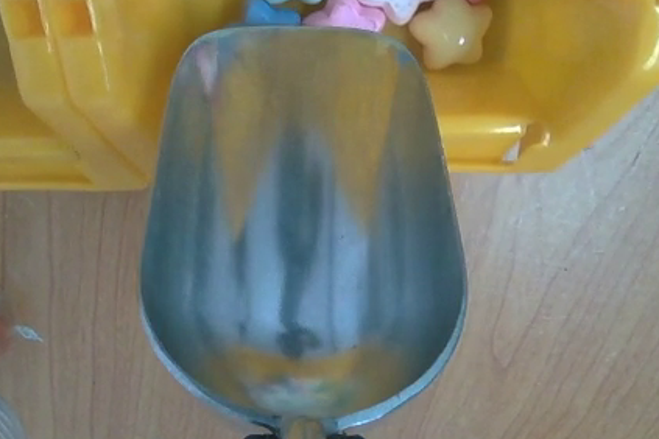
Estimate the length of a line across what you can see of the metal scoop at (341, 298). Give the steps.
Actual size ≈ 5.3 cm
Edges: (142, 291), (464, 303)
Size in pixels = √((464 - 142)² + (303 - 291)²) = 322 px
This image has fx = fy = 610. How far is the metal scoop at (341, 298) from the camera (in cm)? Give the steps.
Depth = focal length × actual size / size in pixels = 610 × 5.3 / 322 = 10.0 cm
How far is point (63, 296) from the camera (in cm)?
24.2
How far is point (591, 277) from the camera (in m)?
0.230
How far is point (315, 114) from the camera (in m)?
0.121
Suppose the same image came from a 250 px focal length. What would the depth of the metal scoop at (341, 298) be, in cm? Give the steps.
Depth = focal length × actual size / size in pixels = 250 × 5.3 / 322 = 4.1 cm
